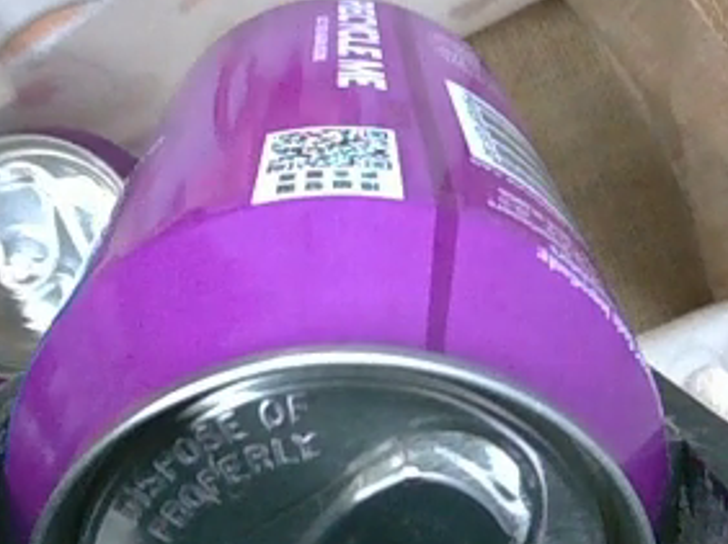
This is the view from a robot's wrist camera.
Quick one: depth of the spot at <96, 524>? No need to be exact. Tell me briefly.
Roughly 3 inches from the viewpoint.

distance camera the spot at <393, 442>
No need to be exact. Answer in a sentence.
The depth is 3 inches.

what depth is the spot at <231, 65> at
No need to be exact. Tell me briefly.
6 inches or so.

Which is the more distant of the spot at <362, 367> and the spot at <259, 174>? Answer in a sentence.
The spot at <259, 174> is further.

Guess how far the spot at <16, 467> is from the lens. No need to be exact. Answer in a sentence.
The depth is 4 inches.

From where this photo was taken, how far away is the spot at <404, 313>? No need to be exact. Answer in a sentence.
It's about 4 inches away.

